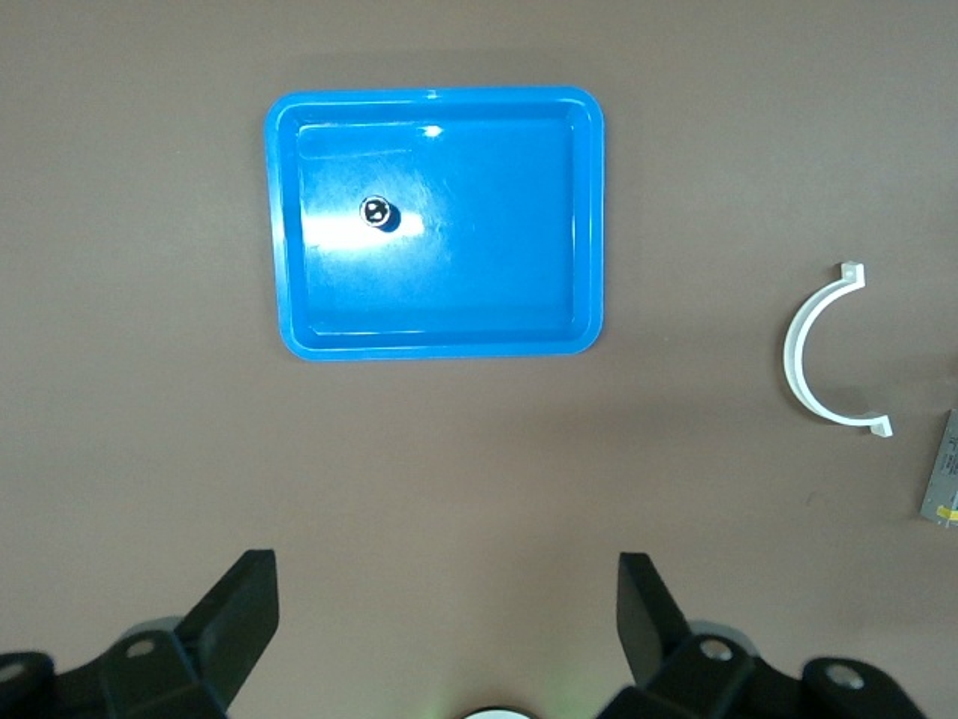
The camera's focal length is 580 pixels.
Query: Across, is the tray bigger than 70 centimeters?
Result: No.
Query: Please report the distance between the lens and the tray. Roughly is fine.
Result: 61 centimeters.
